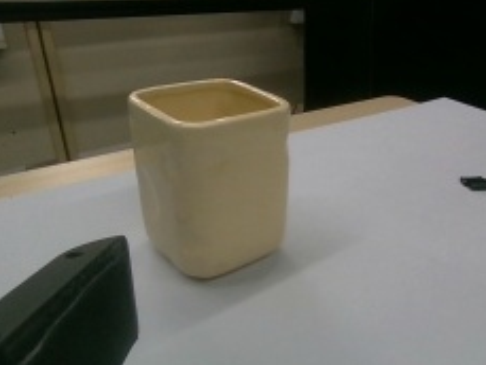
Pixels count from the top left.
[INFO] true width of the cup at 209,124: 95 millimetres.
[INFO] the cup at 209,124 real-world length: 139 millimetres.
